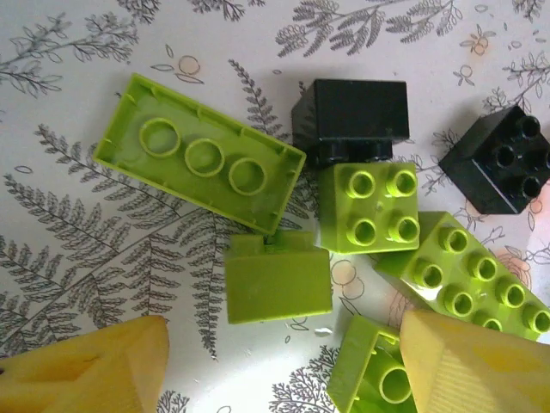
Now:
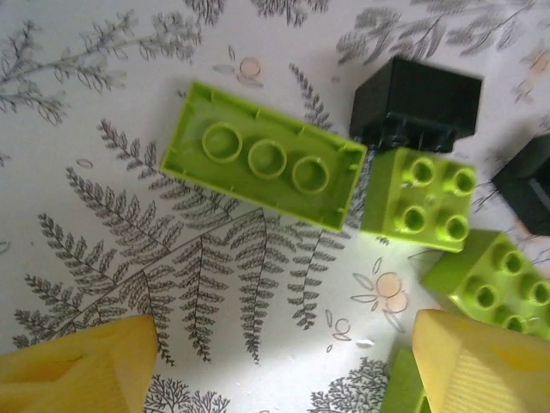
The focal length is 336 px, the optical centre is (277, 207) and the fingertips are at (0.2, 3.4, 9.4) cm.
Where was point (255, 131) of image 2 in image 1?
[194, 127]
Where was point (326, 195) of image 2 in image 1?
[264, 197]
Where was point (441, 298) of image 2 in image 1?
[395, 282]
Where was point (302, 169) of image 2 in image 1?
[240, 169]
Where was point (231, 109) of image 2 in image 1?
[171, 104]
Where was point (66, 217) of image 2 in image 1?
[7, 224]
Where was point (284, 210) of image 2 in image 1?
[222, 211]
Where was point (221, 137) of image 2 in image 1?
[161, 133]
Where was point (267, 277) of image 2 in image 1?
[219, 272]
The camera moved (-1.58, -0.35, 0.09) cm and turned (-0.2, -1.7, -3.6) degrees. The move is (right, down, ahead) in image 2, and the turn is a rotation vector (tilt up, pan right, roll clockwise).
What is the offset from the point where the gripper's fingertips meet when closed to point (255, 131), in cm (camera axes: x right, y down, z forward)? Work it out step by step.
Match in image 1: (194, 127)
Lens distortion: small
Corrected for the turn = (194, 127) rotated by (0.2, 1.7, 3.6) degrees = (210, 122)
Shift in x = 210 - 255 = -45 px
Pixels from centre = 210 - 277 = -67 px
Depth = (focal length * move right - pixels from centre * move ahead) / shift = (336 * (-1.58) - (-67) * 0.09) / (-45) = (-530.88 - (-6.03)) / (-45) = -524.85 / (-45) = 11.7 cm
Right of the camera = (x - centre x) * depth / focal length = (255 - 277) * 11.7 / 336 = -0.8 cm
Down from the camera = (y - centre y) * depth / focal length = (131 - 207) * 11.7 / 336 = -2.6 cm
Offset = (right, down, depth) - fingertips = (-0.8, -2.6, 11.7) - (0.2, 3.4, 9.4) = (-1.0, -6.0, 2.3) cm
Is that point where the fingertips would close? no
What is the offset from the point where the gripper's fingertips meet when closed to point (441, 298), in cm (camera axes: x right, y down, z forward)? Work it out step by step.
Match in image 1: (395, 282)
Lens distortion: small
Corrected for the turn = (395, 282) rotated by (0.2, 1.7, 3.6) degrees = (401, 289)
Shift in x = 401 - 441 = -40 px
Pixels from centre = 401 - 277 = 124 px
Depth = (focal length * move right - pixels from centre * move ahead) / shift = (336 * (-1.58) - 124 * 0.09) / (-40) = (-530.88 - 11.16) / (-40) = -542.04 / (-40) = 13.6 cm
Right of the camera = (x - centre x) * depth / focal length = (441 - 277) * 13.6 / 336 = 6.6 cm
Down from the camera = (y - centre y) * depth / focal length = (298 - 207) * 13.6 / 336 = 3.7 cm
Offset = (right, down, depth) - fingertips = (6.6, 3.7, 13.6) - (0.2, 3.4, 9.4) = (6.4, 0.3, 4.2) cm
Is that point where the fingertips would close? no
